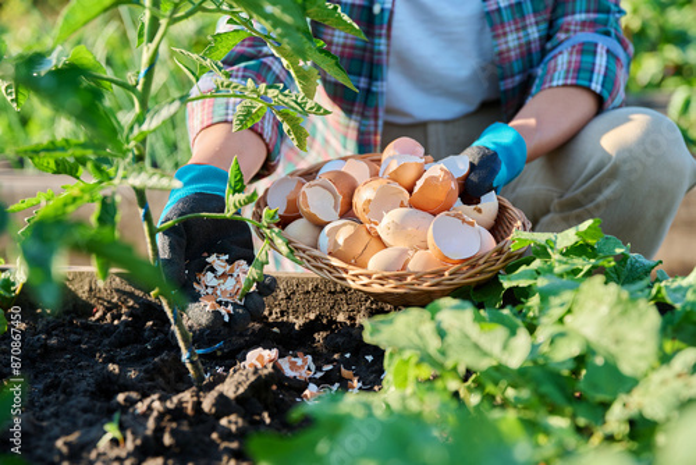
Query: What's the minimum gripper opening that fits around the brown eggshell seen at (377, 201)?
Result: 3.8 cm
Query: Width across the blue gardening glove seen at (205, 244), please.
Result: 9.4 cm
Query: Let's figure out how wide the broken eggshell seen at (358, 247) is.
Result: 3.8 cm
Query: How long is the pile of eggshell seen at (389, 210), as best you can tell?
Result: 23.6 cm
